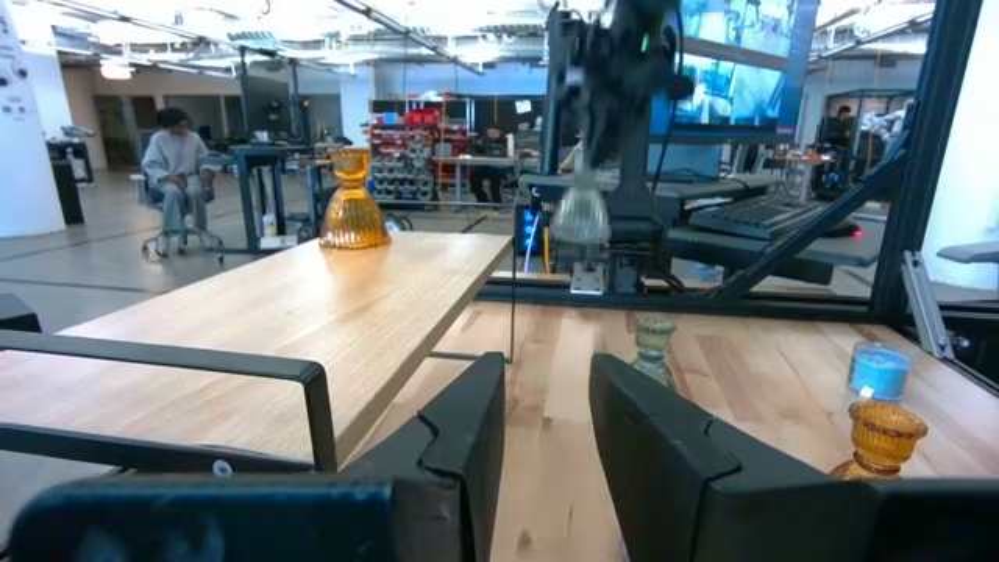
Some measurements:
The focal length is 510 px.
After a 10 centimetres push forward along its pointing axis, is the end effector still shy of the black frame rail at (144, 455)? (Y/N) N
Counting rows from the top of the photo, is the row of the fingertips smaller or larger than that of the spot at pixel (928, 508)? smaller
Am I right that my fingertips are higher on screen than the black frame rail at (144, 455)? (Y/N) Y
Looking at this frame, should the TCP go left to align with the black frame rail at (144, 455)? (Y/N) Y
